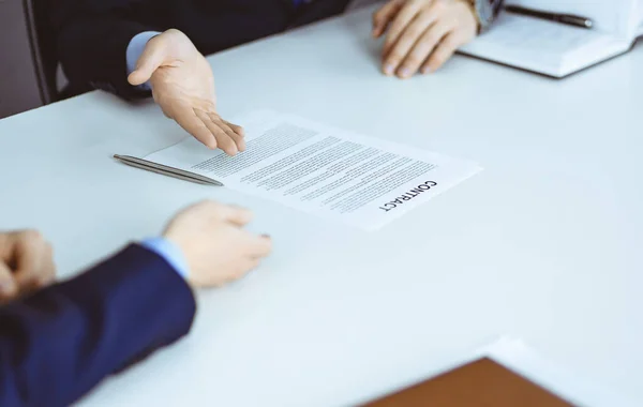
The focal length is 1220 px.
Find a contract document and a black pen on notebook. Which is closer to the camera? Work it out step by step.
Contract document: at (320, 168), depth ~ 137.3 cm
Black pen on notebook: at (552, 16), depth ~ 173.3 cm
Depths: 137.3 < 173.3
Closer: contract document
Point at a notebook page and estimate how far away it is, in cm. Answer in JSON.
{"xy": [543, 45], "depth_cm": 163.8}
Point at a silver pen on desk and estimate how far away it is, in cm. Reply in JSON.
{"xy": [166, 170], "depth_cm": 137.4}
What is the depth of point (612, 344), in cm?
110.1
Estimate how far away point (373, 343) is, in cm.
111.3
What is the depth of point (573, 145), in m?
1.409
